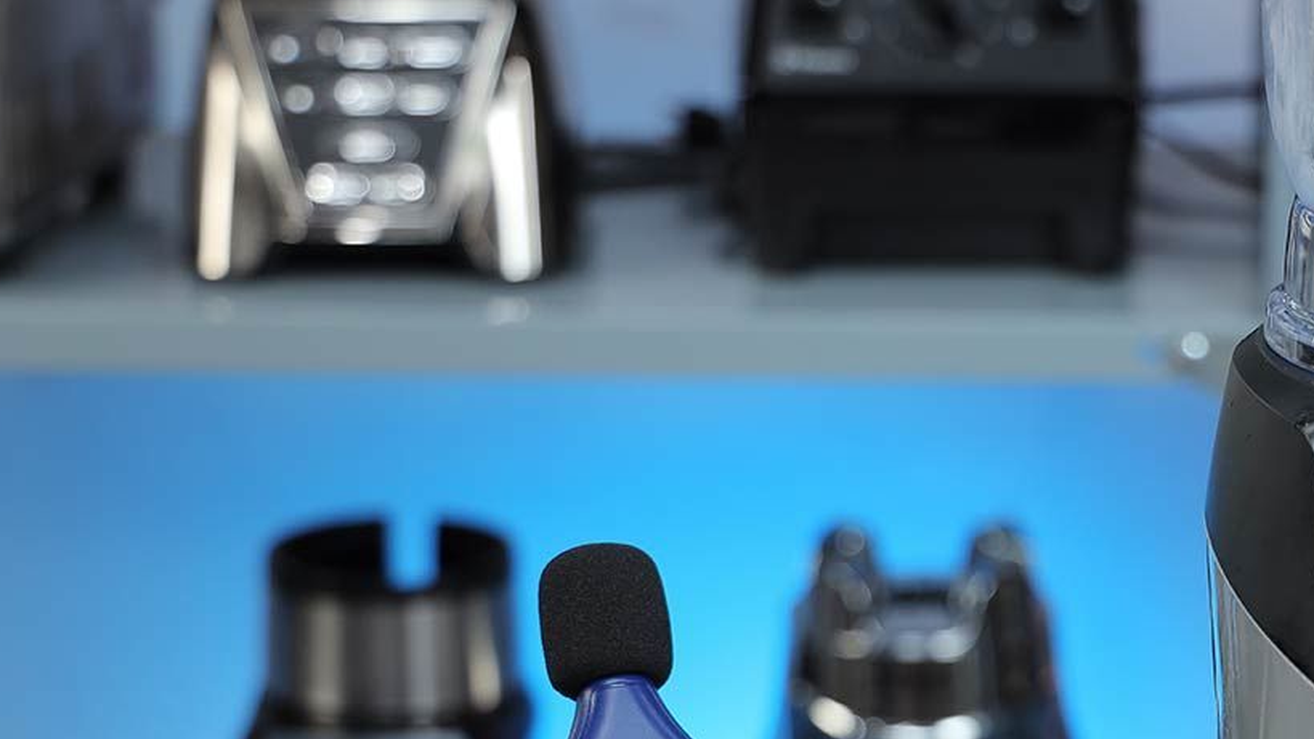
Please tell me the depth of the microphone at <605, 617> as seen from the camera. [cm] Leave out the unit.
123

